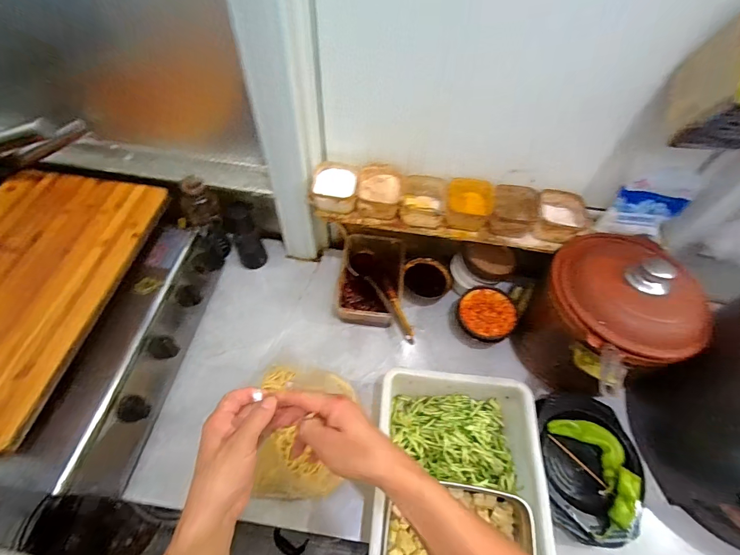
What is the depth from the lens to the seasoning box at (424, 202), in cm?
66.4
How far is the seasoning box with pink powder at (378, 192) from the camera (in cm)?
66.9
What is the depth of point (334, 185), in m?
0.652
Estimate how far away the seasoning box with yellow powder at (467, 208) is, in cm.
65.9
